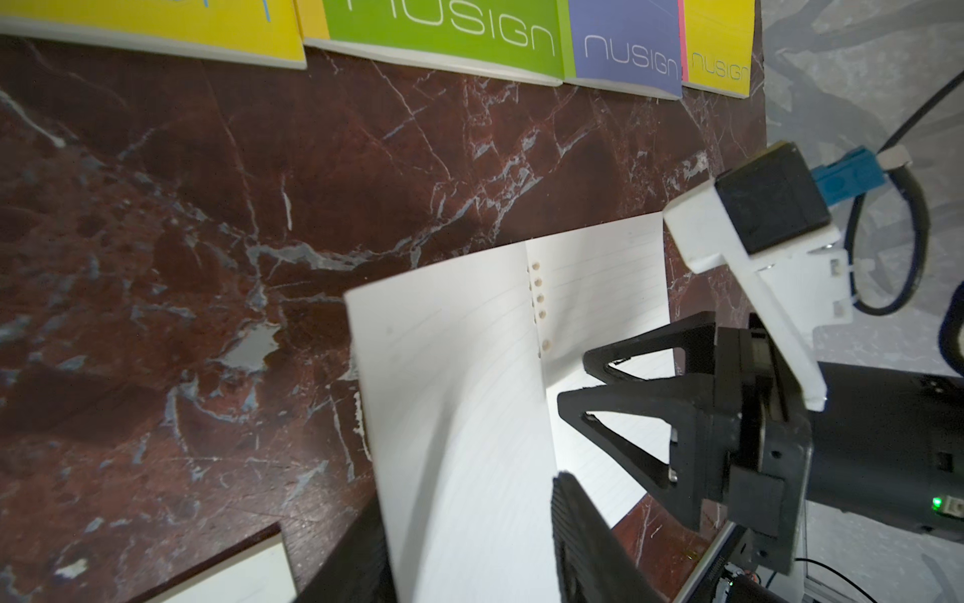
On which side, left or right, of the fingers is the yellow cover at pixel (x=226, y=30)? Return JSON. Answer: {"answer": "left"}
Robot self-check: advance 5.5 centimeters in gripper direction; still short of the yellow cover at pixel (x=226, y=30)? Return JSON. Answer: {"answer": true}
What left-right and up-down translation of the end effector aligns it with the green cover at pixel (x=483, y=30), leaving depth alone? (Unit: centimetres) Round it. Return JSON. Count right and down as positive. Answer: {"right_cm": 0, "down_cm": -12}
